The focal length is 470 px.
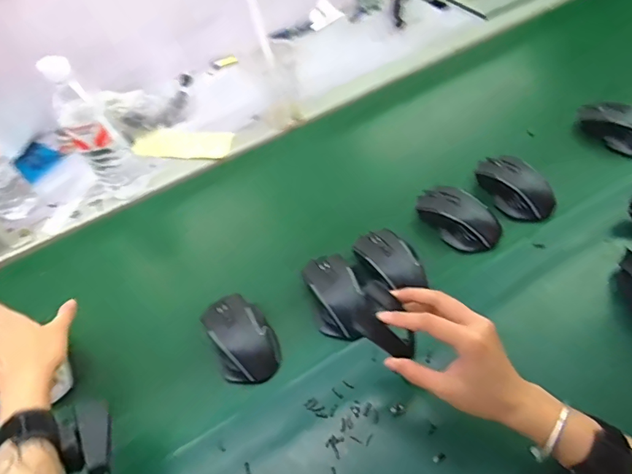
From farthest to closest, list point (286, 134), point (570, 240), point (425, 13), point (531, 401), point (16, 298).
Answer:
point (425, 13) > point (286, 134) > point (16, 298) > point (570, 240) > point (531, 401)

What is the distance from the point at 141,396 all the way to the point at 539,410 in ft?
2.12

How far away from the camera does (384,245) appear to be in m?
0.59

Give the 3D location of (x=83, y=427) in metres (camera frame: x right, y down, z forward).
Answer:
(-0.211, 0.172, 0.423)

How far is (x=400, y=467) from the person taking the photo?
45.4 centimetres

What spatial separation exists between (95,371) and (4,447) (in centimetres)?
40.4

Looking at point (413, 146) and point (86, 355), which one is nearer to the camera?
point (86, 355)

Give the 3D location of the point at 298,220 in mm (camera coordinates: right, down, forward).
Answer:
(-34, -31, 901)

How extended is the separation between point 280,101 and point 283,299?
37.5 cm

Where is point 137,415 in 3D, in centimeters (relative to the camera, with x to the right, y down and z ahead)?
(-30.2, 30.1, 78.6)

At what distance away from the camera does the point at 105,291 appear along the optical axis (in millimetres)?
786

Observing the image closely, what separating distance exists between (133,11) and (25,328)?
63.2 cm

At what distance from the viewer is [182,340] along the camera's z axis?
2.823 ft

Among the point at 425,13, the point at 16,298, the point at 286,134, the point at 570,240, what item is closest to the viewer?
the point at 570,240

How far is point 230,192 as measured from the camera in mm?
856

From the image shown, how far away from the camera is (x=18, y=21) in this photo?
78.2cm

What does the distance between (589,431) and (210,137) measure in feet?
2.27

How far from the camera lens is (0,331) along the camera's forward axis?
0.49m

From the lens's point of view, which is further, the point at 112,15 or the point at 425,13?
the point at 425,13

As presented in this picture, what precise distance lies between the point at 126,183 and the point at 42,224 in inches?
6.24

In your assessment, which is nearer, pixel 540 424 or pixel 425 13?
pixel 540 424

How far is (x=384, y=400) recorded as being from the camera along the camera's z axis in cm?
49.4

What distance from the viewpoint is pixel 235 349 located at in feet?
1.74
